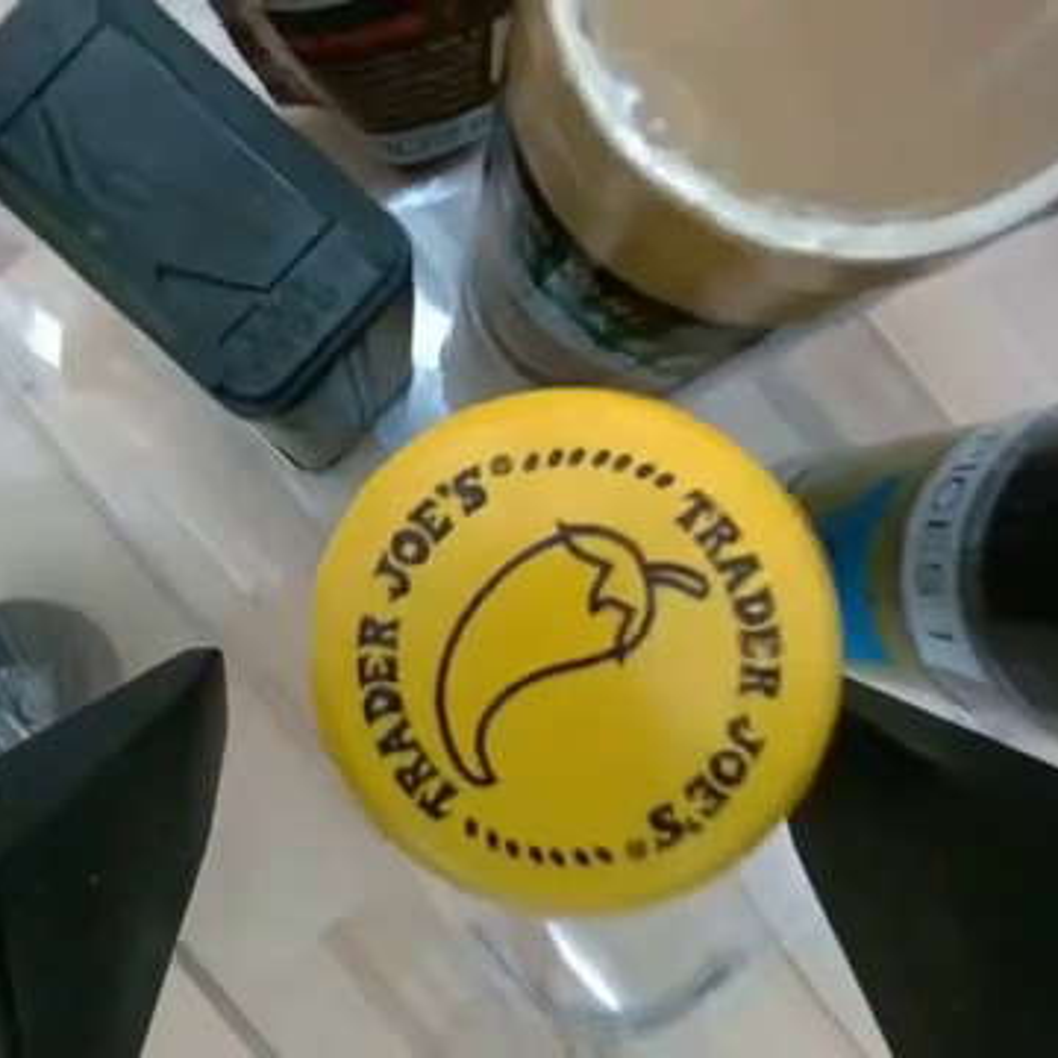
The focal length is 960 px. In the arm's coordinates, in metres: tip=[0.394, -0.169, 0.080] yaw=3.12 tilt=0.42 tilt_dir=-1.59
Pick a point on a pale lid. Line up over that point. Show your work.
Pale lid: pixel (830, 119)
Spot straight below the gripper: (503, 693)
Error right in the picture ≈ 0.027 m
Error up in the picture ≈ 0.055 m
Picture right, in the arm's axes = (cos(yaw), sin(yaw)) = (cos(3.12), sin(3.12)) = (-1.000, 0.022)
Picture up, in the arm's axes = (-sin(yaw), cos(yaw)) = (-0.022, -1.000)
Move = error right × picture right + error up × picture up = 0.027 × (-1.000, 0.022) + 0.055 × (-0.022, -1.000) = (-0.028, -0.054) m
New position = tip + move = (0.394, -0.169) + (-0.028, -0.054) = (0.366, -0.223) m
Distance to move = √((-0.028)² + (-0.054)²) = 0.061 m
Lined up before the move (within 0.02 m)? 0.061 ≥ 0.02, so no
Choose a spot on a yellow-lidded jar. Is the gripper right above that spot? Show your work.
Yellow-lidded jar: pixel (580, 636)
Spot straight below the gripper: (503, 693)
Error right in the picture ≈ 0.005 m
Error up in the picture ≈ 0.008 m
Picture right, in the arm's axes = (cos(yaw), sin(yaw)) = (cos(3.12), sin(3.12)) = (-1.000, 0.022)
Picture up, in the arm's axes = (-sin(yaw), cos(yaw)) = (-0.022, -1.000)
Move = error right × picture right + error up × picture up = 0.005 × (-1.000, 0.022) + 0.008 × (-0.022, -1.000) = (-0.005, -0.008) m
New position = tip + move = (0.394, -0.169) + (-0.005, -0.008) = (0.389, -0.177) m
Distance to move = √((-0.005)² + (-0.008)²) = 0.009 m
Lined up (within 0.02 m)? 0.009 < 0.02, so yes
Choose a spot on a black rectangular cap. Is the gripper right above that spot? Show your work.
Black rectangular cap: pixel (177, 216)
Spot straight below the gripper: (503, 693)
Error right in the picture ≈ -0.038 m
Error up in the picture ≈ 0.056 m
Picture right, in the arm's axes = (cos(yaw), sin(yaw)) = (cos(3.12), sin(3.12)) = (-1.000, 0.022)
Picture up, in the arm's axes = (-sin(yaw), cos(yaw)) = (-0.022, -1.000)
Move = error right × picture right + error up × picture up = -0.038 × (-1.000, 0.022) + 0.056 × (-0.022, -1.000) = (0.037, -0.057) m
New position = tip + move = (0.394, -0.169) + (0.037, -0.057) = (0.431, -0.226) m
Distance to move = √(0.037² + (-0.057)²) = 0.068 m
Lined up (within 0.02 m)? 0.068 ≥ 0.02, so no
